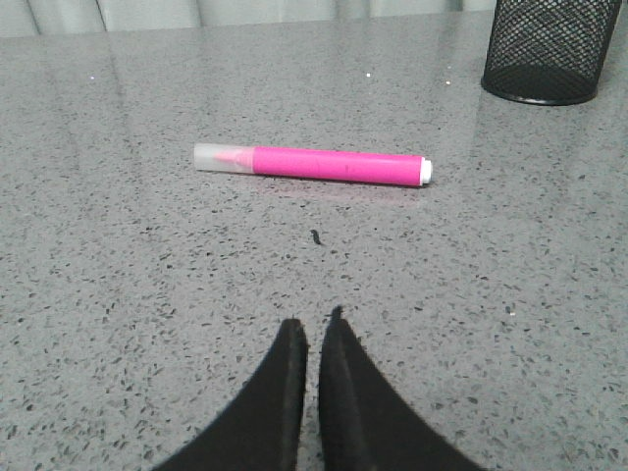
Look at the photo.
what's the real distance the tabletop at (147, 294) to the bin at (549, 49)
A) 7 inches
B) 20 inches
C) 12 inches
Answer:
C) 12 inches
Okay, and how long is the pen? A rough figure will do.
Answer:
5 inches
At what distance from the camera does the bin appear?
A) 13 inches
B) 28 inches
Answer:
A) 13 inches
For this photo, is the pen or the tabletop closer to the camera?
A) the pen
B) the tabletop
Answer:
B) the tabletop
